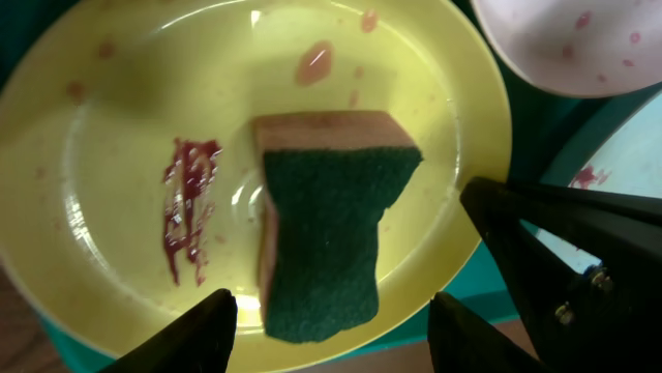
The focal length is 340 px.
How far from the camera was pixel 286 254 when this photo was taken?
12.8 cm

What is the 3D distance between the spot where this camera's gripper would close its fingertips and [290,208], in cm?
3.5

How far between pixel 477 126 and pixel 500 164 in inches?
0.77

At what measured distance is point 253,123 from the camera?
0.403 ft

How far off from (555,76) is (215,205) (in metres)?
0.150

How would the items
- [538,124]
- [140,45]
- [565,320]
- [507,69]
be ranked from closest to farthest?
[140,45] < [565,320] < [507,69] < [538,124]

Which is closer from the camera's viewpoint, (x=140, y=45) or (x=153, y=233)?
(x=140, y=45)

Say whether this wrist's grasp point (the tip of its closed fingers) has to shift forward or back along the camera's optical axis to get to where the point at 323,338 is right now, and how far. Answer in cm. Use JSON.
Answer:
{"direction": "forward", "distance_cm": 5.3}

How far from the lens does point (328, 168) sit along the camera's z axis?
0.348ft

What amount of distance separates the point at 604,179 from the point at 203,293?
238 millimetres

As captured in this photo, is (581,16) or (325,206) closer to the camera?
(325,206)

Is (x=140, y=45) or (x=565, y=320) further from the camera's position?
(x=565, y=320)

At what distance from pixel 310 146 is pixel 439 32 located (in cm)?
5.9

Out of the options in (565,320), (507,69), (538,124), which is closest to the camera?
(565,320)

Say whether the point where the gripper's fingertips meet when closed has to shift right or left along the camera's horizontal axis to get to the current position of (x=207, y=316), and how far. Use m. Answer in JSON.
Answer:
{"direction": "left", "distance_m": 0.027}

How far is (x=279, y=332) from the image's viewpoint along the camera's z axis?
0.147 m

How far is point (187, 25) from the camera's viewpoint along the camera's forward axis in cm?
9.9

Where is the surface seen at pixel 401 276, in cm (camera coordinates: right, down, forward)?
(3.8, 4.9, 18.7)

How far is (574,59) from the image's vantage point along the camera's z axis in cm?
14.1

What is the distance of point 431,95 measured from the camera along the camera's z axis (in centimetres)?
13.4

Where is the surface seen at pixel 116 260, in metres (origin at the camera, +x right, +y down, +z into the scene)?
(-0.089, 0.030, 0.137)

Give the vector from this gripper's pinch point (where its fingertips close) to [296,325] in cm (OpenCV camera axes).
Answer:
(-1.5, 2.6, 4.9)

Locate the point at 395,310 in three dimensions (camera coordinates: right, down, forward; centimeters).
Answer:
(3.5, 6.7, 18.5)

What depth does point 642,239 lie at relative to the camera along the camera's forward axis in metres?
0.103

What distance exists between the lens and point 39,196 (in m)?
0.110

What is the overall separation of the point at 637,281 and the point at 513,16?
3.87 inches

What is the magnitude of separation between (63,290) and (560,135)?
23.3cm
